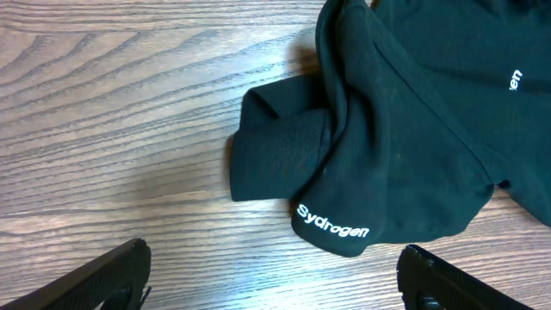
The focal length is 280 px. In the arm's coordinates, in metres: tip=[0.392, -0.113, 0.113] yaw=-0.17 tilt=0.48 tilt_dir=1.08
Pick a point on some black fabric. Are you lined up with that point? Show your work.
Black fabric: pixel (383, 139)
Spot straight below the gripper: (252, 203)
Gap right in the picture ≈ 0.069 m
Gap up in the picture ≈ 0.043 m
Picture right, in the arm's axes = (cos(yaw), sin(yaw)) = (cos(-0.17), sin(-0.17)) = (0.986, -0.169)
Picture up, in the arm's axes = (-sin(yaw), cos(yaw)) = (0.169, 0.986)
Move = gap right × picture right + gap up × picture up = 0.069 × (0.986, -0.169) + 0.043 × (0.169, 0.986) = (0.075, 0.031) m
Goal = tip + move = (0.392, -0.113) + (0.075, 0.031) = (0.467, -0.082) m
Length of the move = √(0.075² + 0.031²) = 0.081 m
Lined up (within 0.02 m)? 0.081 ≥ 0.02, so no
